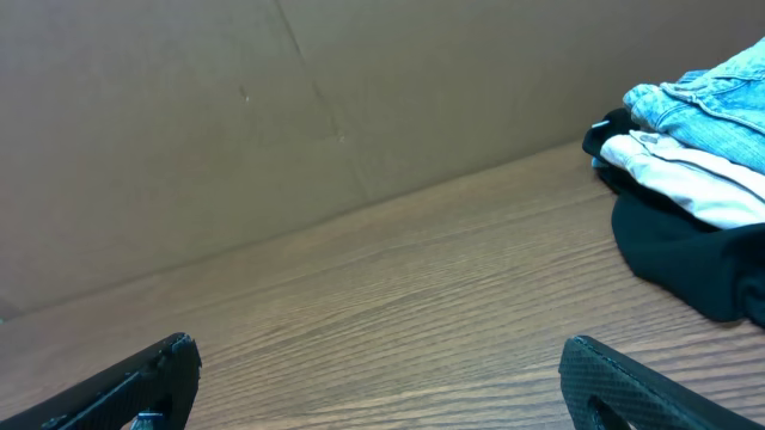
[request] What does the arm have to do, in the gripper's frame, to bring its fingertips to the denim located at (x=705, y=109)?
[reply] right: 302 millimeters / up: 11 millimeters / forward: 296 millimeters
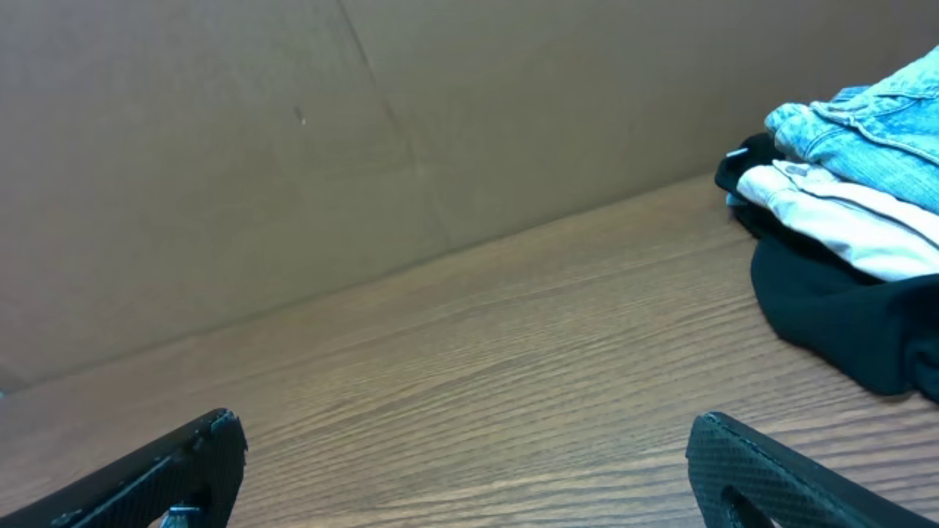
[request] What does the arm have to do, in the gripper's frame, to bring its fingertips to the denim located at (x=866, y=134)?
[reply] right: 302 millimeters / up: 11 millimeters / forward: 295 millimeters
